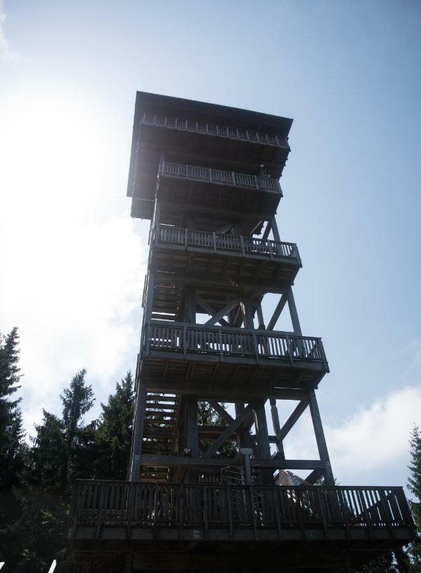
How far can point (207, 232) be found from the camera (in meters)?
17.6

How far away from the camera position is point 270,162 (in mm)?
22531

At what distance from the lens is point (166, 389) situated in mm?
14234

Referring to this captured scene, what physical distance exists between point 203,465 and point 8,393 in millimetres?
23946

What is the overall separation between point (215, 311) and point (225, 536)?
10361 mm

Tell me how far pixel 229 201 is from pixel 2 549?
2366 centimetres

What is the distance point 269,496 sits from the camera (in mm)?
10375

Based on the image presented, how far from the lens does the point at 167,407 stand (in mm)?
16672

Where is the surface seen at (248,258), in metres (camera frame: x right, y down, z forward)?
(1.55, -1.16, 17.12)

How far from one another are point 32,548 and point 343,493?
21.9 meters

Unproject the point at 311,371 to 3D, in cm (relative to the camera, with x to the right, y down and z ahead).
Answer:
(353, 295, 1453)

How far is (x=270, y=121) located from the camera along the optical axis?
22875 millimetres

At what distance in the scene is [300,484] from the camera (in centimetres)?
1292

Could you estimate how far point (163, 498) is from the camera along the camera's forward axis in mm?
9992

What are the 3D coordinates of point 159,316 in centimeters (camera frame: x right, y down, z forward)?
(-245, 147, 2028)

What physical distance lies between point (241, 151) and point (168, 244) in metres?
8.43

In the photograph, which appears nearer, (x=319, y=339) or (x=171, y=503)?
(x=171, y=503)

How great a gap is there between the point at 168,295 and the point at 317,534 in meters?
11.7

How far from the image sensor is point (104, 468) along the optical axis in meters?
27.8

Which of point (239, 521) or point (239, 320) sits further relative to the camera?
point (239, 320)

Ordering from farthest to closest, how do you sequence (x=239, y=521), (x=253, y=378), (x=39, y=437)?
(x=39, y=437) > (x=253, y=378) > (x=239, y=521)

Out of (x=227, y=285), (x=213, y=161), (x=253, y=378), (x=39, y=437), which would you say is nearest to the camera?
(x=253, y=378)

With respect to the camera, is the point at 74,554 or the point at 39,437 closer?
the point at 74,554
